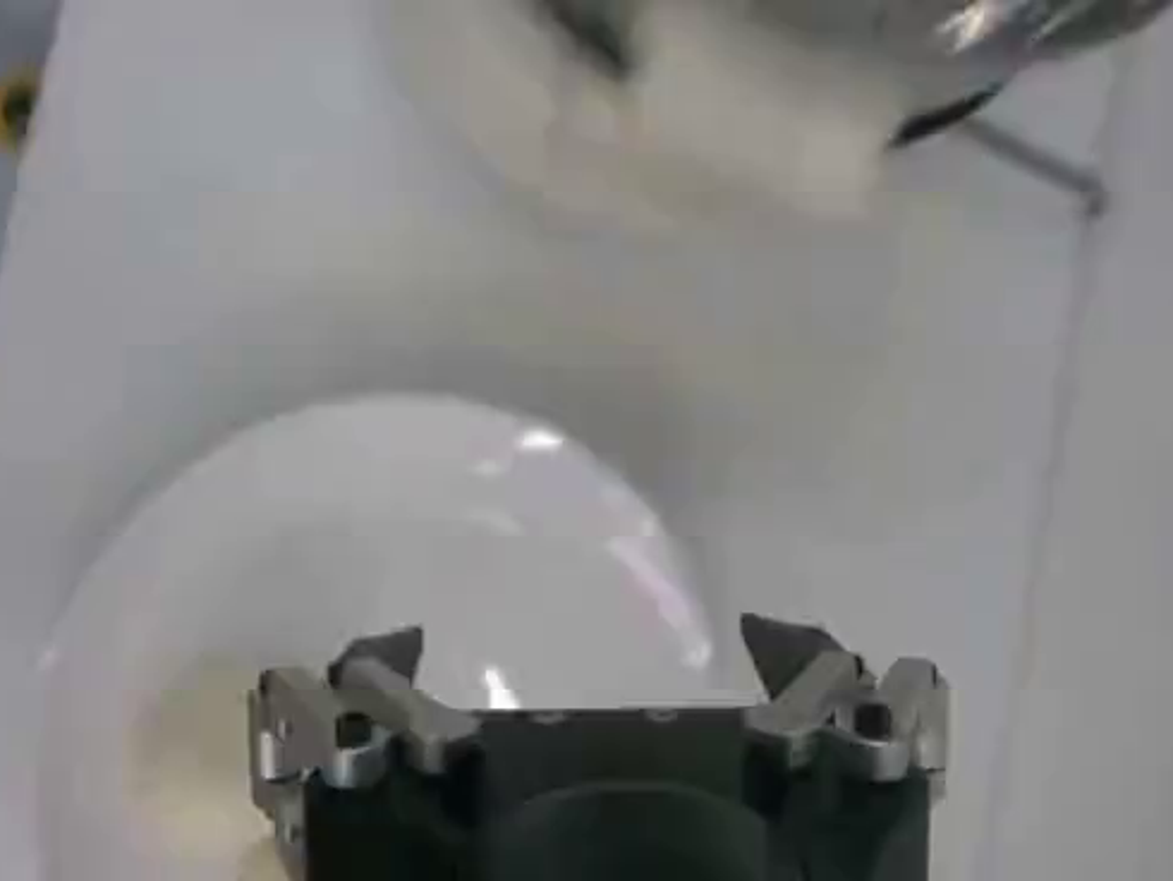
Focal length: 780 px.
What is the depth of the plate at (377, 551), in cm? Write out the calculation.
True size ≈ 28.2 cm
Edge pixels: (43, 726), (650, 510)
Size in the image = √((650 − 43)² + (726 − 510)²) = 644 px
Depth = focal length × true size / size in the image = 780 × 28.2 / 644 = 34.2 cm
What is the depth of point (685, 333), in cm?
42.3
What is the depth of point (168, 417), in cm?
35.0
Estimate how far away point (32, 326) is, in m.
0.335
